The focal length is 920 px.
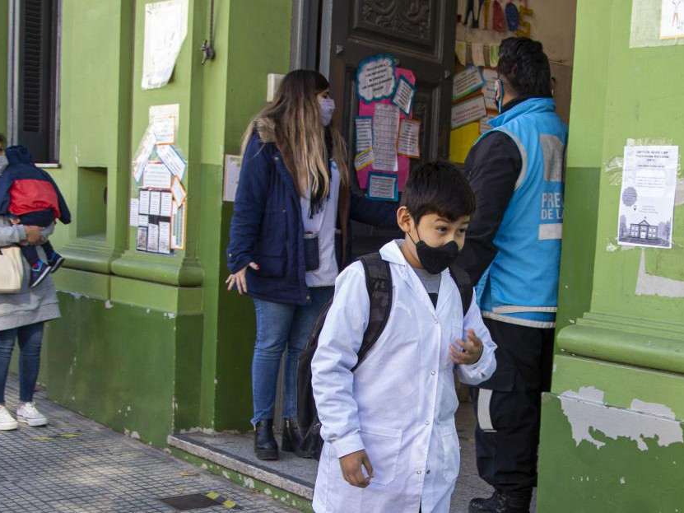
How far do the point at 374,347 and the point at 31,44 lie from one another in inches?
221

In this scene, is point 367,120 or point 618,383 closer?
point 618,383

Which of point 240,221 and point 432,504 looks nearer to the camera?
point 432,504

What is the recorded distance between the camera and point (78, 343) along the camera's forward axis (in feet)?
20.0

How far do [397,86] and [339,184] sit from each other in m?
1.09

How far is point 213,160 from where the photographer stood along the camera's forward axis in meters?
5.27

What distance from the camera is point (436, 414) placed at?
2.67 meters

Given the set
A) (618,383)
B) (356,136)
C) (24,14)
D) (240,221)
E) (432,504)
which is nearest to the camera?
(432,504)

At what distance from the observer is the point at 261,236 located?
184 inches

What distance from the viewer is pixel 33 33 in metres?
7.25

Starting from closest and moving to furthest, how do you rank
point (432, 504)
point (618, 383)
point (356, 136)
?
point (432, 504) → point (618, 383) → point (356, 136)

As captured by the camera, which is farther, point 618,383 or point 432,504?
point 618,383

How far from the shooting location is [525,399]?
384 cm

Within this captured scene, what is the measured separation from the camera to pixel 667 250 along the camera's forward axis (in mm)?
3191

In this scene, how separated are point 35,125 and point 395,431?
5.56 meters

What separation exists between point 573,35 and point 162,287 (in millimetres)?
4021

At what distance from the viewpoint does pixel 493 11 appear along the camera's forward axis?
6885 millimetres

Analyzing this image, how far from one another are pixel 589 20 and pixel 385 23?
2.26m

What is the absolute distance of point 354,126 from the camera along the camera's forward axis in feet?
17.9

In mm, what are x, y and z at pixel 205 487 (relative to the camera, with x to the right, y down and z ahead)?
(-714, 1209, 4793)

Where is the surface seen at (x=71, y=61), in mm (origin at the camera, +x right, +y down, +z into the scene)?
(-1880, -1356, 6324)

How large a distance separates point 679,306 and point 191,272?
9.57 feet

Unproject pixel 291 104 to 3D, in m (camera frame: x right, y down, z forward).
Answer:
(-0.26, -0.77, 4.68)
